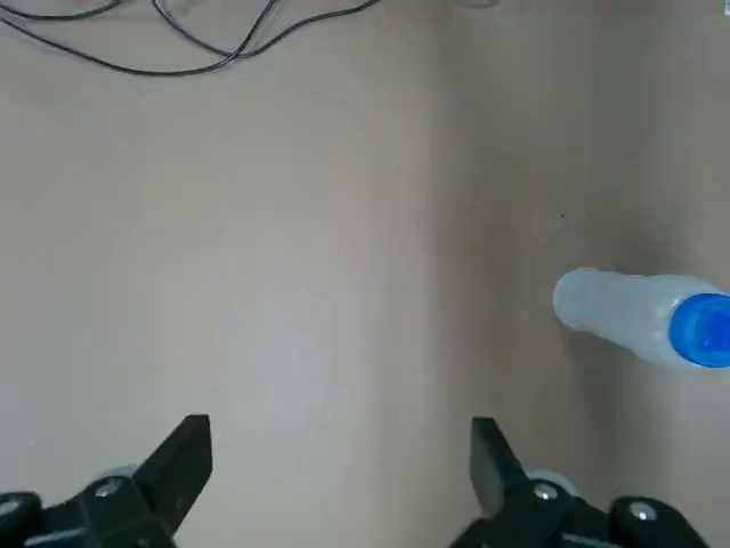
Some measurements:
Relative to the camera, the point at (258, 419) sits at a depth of 24.6 in.
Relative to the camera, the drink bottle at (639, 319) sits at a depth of 16.5 in.
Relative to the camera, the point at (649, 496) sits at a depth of 24.6 in.
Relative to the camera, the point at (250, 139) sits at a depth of 23.7 in.
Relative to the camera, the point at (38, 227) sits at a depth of 24.2 in.
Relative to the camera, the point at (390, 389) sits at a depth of 24.4 in.
